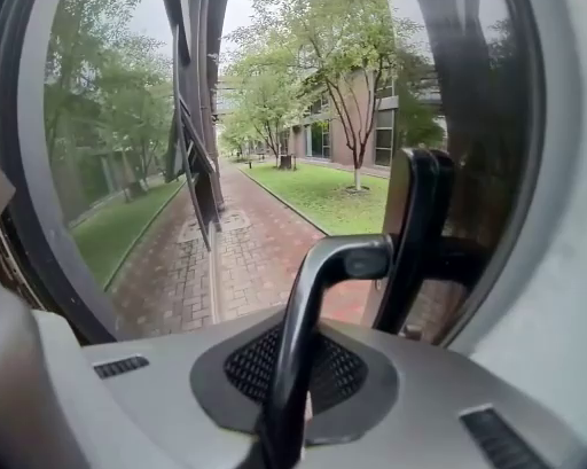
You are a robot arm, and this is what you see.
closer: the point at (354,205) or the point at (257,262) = The point at (257,262).
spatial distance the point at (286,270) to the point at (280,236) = 0.71m.
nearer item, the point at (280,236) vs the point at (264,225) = The point at (280,236).
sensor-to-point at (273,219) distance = 2.92m.
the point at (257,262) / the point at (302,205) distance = 1.74m.
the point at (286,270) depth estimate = 1.78m.
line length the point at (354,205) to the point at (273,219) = 1.53m.
